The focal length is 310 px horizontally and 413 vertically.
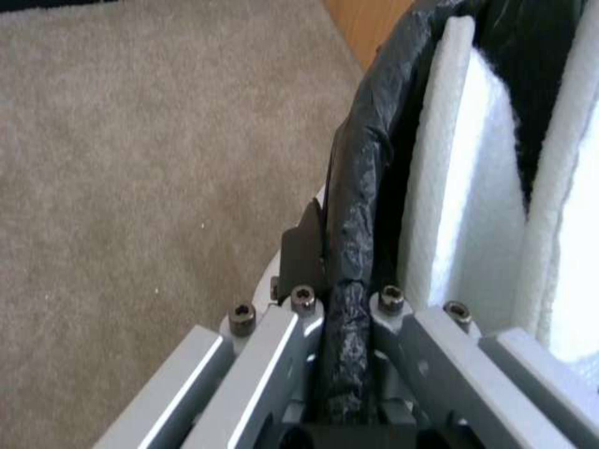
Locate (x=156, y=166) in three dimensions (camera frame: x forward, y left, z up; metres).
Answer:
(0.492, 0.231, 0.069)

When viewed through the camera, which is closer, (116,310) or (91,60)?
(116,310)

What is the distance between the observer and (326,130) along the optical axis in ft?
2.009

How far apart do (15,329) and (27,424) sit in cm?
8.8

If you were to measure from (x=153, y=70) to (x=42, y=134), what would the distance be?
18.9cm

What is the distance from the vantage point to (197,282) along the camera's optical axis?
1.470 feet

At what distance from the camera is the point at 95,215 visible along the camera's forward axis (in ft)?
1.448

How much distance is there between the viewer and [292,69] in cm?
64.5

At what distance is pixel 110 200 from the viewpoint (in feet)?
1.491

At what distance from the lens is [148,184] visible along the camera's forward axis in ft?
1.568

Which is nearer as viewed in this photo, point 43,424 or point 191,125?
point 43,424

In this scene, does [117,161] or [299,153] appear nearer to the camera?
[117,161]

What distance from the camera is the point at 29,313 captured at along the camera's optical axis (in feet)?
1.248

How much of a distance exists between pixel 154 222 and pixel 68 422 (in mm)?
213

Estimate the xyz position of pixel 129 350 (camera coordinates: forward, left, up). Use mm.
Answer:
(396, 222, -125)

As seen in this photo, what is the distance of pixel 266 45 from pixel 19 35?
0.425 metres

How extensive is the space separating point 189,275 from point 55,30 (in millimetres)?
417

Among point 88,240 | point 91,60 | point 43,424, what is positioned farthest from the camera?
point 91,60

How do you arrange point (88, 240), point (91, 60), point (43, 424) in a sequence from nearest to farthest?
point (43, 424)
point (88, 240)
point (91, 60)

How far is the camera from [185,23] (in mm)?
613

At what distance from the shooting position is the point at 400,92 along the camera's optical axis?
11.9 centimetres

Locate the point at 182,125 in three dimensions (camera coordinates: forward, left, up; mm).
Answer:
(531, 204, 129)

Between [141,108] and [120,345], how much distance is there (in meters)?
0.299
